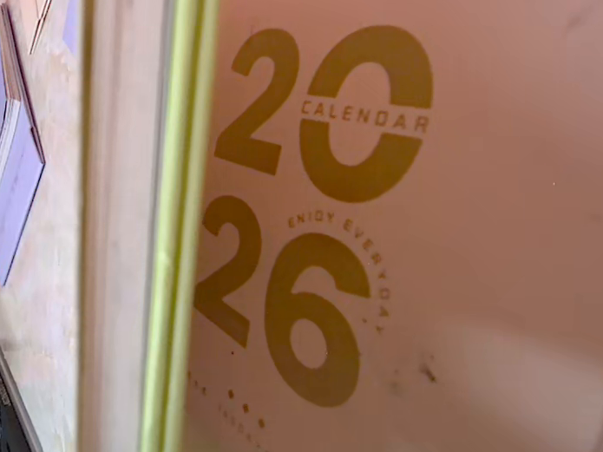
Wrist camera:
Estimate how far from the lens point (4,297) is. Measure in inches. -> Point (4,297) sits about 18.5 inches away.
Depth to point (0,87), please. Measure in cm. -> About 45.9 centimetres.
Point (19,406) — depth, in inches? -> About 17.2 inches from the camera.
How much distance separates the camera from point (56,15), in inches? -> Maybe 15.0 inches.
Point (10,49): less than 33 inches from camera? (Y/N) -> Y.
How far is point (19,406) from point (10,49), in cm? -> About 28.8 centimetres, straight-line.
